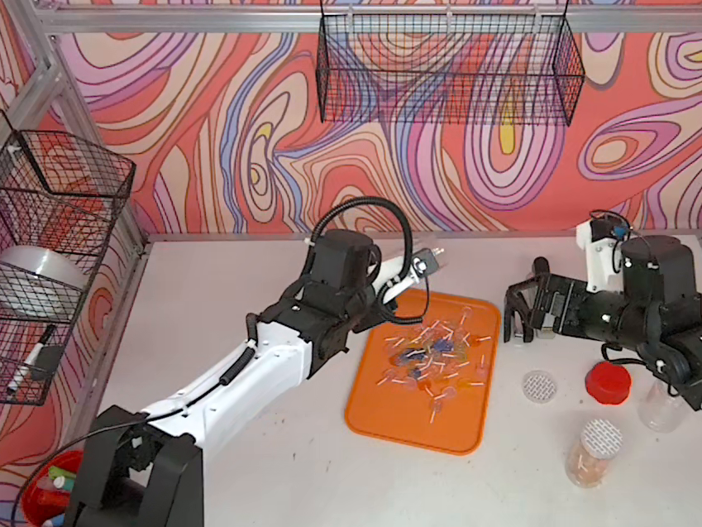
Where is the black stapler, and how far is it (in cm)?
(513, 330), 105.8 cm
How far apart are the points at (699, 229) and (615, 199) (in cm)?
20.9
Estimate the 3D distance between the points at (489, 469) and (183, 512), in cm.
55.8
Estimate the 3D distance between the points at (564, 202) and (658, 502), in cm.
57.7
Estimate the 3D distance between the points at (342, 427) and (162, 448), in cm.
49.1
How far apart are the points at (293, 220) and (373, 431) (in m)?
0.497
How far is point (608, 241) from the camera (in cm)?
69.7
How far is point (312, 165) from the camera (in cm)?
113.8
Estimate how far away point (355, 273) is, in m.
0.702
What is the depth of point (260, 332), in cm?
61.1
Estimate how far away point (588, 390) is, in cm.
99.9
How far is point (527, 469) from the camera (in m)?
0.916
